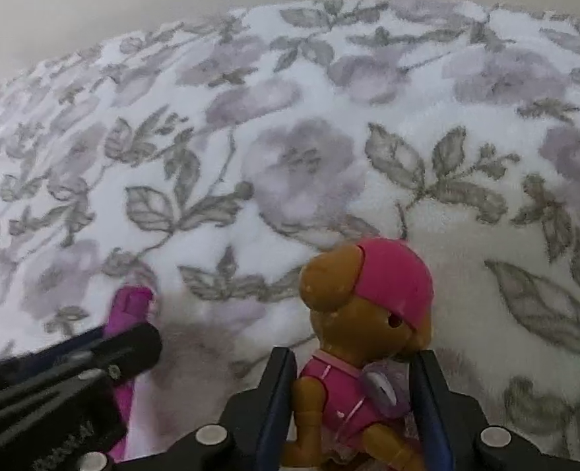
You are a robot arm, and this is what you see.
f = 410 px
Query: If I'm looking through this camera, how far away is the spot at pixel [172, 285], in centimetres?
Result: Its depth is about 19.3 centimetres.
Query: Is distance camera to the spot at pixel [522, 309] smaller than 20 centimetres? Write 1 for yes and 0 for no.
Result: 1
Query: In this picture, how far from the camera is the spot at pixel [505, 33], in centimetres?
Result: Around 22.6 centimetres.
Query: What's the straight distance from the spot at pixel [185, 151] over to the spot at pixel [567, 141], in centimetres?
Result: That's roughly 21.9 centimetres.
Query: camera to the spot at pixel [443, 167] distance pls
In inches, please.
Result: The spot at pixel [443, 167] sits about 7.1 inches away.
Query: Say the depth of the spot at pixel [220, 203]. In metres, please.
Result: It's 0.211 metres away.
